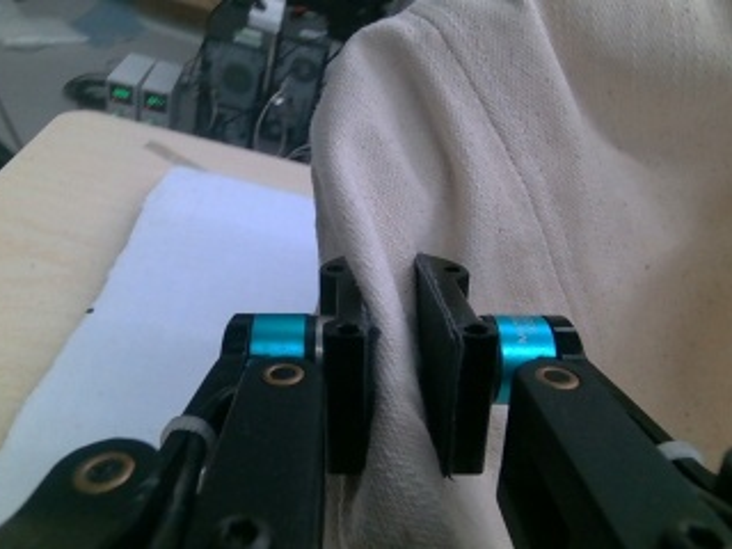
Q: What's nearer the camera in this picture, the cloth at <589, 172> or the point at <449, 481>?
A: the point at <449, 481>
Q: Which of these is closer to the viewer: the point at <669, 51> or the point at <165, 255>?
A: the point at <669, 51>
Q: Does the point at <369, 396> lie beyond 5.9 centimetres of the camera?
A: yes
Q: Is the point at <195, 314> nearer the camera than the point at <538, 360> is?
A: no
